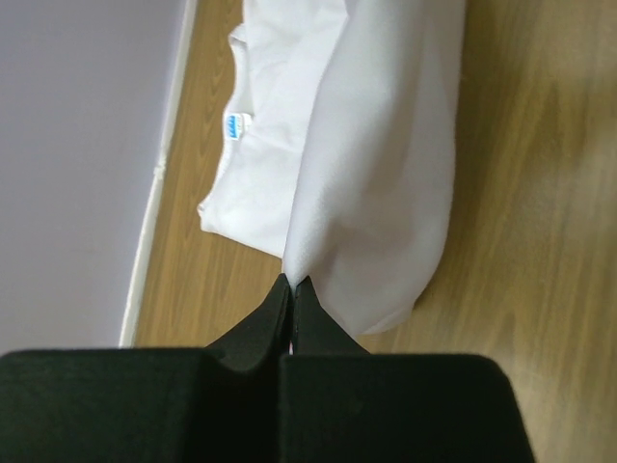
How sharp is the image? Somewhat soft and slightly blurry
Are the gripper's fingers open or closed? The gripper's fingers are closed, with their tips together.
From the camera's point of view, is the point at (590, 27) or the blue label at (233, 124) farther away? The blue label at (233, 124).
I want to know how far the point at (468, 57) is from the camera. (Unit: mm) 244 mm.
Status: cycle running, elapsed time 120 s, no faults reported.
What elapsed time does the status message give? 120 s
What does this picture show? A dark gripper is holding up part of a white cloth above a wooden surface, with more white fabric lying beside a pale wall.
